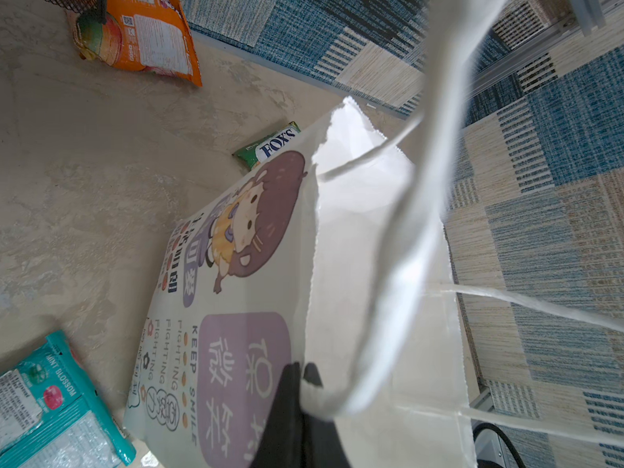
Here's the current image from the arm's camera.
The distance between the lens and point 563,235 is 0.610 m.
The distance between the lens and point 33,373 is 0.226 m.
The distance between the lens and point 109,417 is 0.257 m.
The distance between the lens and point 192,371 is 0.152 m.
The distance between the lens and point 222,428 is 0.119 m.
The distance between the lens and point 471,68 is 0.683 m.
